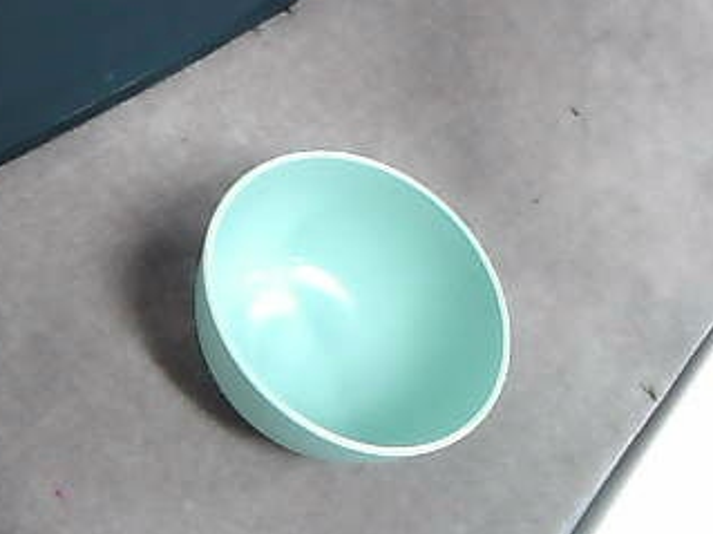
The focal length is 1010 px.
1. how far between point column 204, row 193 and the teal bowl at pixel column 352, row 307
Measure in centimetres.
They're about 7.8 centimeters apart.
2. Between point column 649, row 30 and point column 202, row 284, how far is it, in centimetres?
Straight line: 39.6 centimeters.
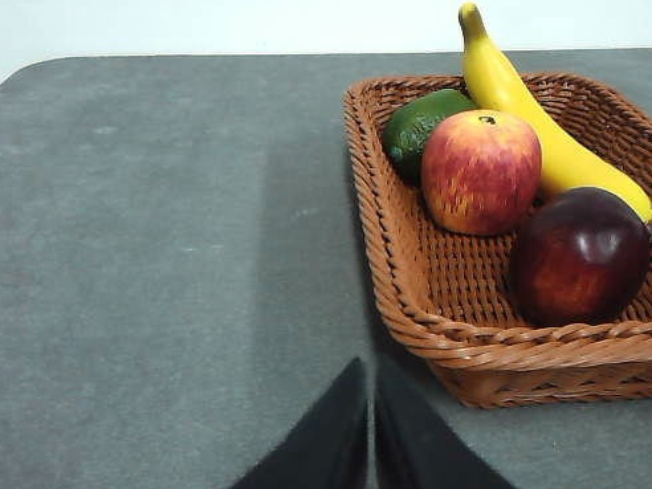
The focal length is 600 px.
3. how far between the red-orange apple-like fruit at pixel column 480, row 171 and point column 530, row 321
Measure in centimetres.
They're about 8.5 centimeters apart.
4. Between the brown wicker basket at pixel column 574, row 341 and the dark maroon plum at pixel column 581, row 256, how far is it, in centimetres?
Straight line: 5.9 centimeters.
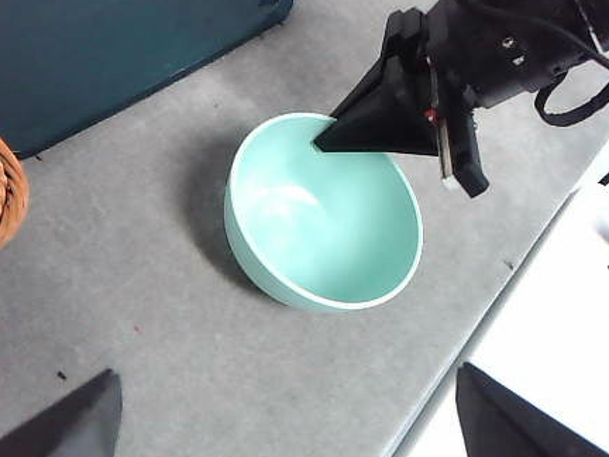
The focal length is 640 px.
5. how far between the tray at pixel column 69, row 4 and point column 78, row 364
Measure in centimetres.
They're about 22.9 centimeters apart.
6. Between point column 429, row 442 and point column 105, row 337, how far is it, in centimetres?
Straight line: 20.1 centimeters.
